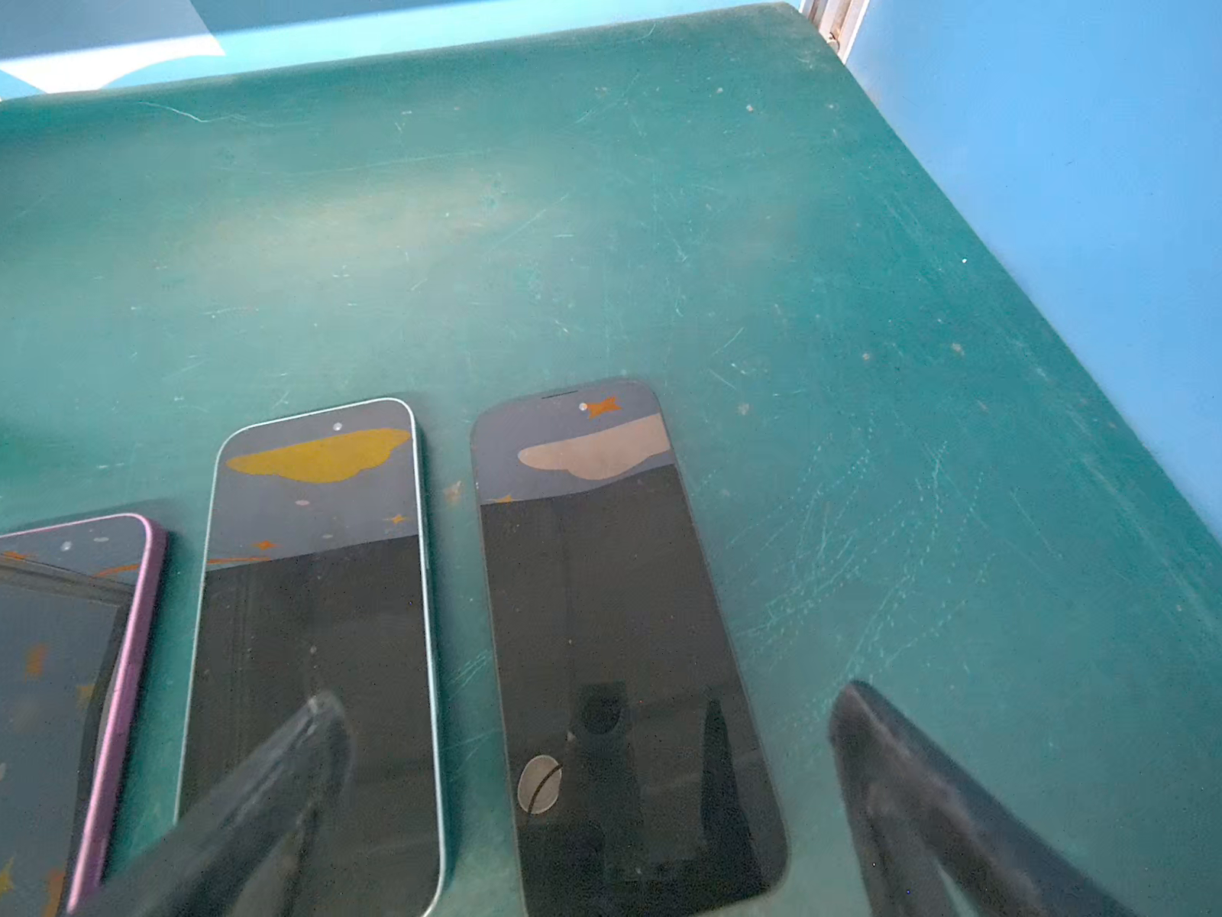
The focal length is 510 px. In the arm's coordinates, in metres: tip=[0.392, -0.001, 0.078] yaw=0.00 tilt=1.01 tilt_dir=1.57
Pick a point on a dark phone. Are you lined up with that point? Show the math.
Dark phone: at (650, 829)
Spot straight below the gripper: (578, 728)
Offset right in the picture ≈ 0.019 m
Offset up in the picture ≈ -0.023 m
Picture right, in the arm's axes = (cos(yaw), sin(yaw)) = (cos(0.00), sin(0.00)) = (1.000, 0.000)
Picture up, in the arm's axes = (-sin(yaw), cos(yaw)) = (0.000, 1.000)
Move = offset right × picture right + offset up × picture up = 0.019 × (1.000, 0.000) + (-0.023) × (0.000, 1.000) = (0.019, -0.023) m
Target = tip + move = (0.392, -0.001) + (0.019, -0.023) = (0.411, -0.024) m
Length of the move = √(0.019² + (-0.023)²) = 0.030 m
Lined up (within 0.02 m)? 0.030 ≥ 0.02, so no
